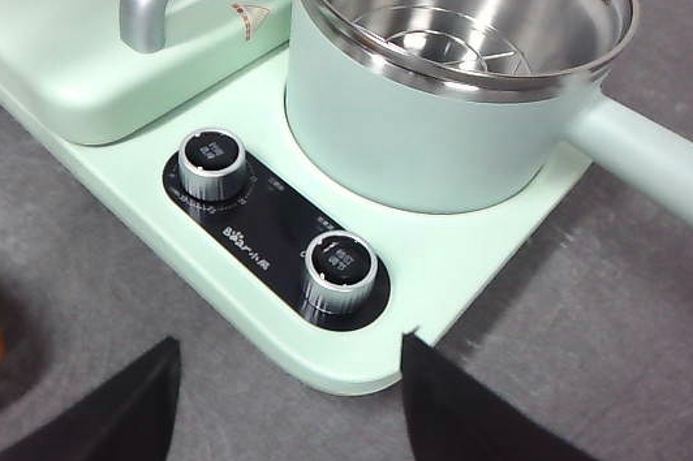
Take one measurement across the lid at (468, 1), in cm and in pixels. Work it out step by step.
Actual size ≈ 14.9 cm
Endpoints: (302, 1), (635, 1)
Apparent size = 635 − 302 = 333 px
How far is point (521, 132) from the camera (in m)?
0.257
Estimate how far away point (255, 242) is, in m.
0.280
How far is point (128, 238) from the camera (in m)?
0.341
